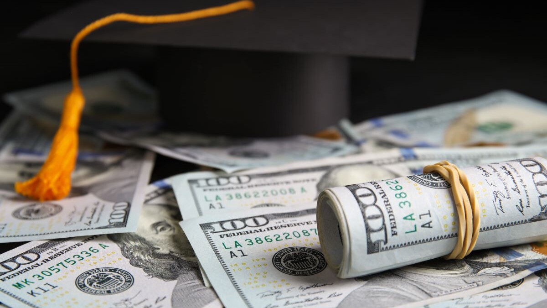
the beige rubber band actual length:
2.8 cm
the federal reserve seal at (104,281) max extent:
1.9 cm
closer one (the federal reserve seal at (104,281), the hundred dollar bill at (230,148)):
The federal reserve seal
